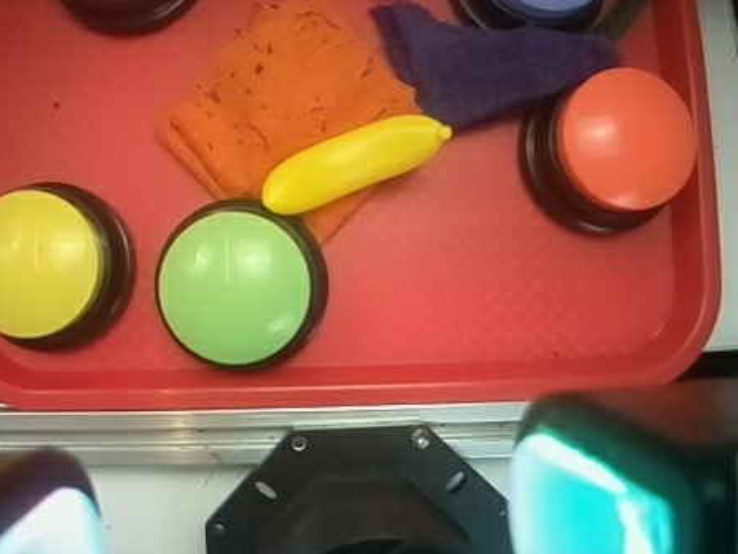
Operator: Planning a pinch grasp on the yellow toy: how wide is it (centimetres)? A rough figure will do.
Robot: 3 cm
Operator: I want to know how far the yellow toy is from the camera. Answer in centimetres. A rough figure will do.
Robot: 25 cm
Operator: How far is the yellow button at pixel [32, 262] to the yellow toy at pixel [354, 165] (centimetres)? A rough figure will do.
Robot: 15 cm
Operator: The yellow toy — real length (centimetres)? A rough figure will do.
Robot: 9 cm
